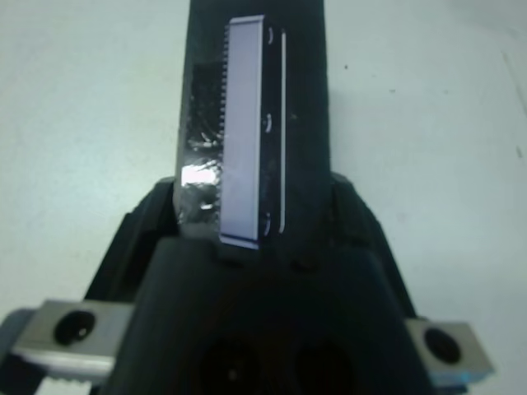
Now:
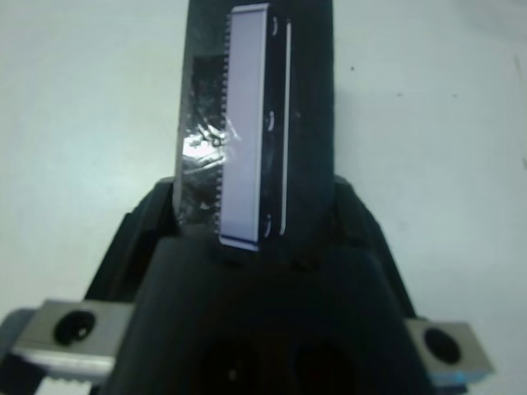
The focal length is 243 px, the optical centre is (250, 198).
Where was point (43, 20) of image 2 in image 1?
[38, 0]
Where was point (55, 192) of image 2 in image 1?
[56, 173]
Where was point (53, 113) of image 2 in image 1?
[50, 92]
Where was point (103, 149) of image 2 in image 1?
[104, 128]
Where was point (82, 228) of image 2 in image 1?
[86, 208]
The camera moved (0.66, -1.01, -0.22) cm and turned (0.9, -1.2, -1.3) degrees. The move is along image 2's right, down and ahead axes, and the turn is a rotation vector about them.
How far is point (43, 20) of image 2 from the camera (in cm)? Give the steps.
Match in image 1: (38, 0)
Lens distortion: too large to triangulate
Depth by eye ≈ 14.6 cm
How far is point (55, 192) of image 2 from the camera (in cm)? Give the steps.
Match in image 1: (56, 173)
Lens distortion: small
Corrected for the turn = (56, 173) rotated by (-0.9, 1.2, 1.3) degrees = (65, 173)
Parallax in y = 173 − 192 = -19 px
Pixels from centre = 173 − 198 = -25 px
Depth = (focal length × move down − pixels from centre × move ahead) / parallax = (243 × (-1.01) − (-25) × (-0.22)) / (-19) = (-245.43 − 5.5) / (-19) = -250.93 / (-19) = 13.2 cm
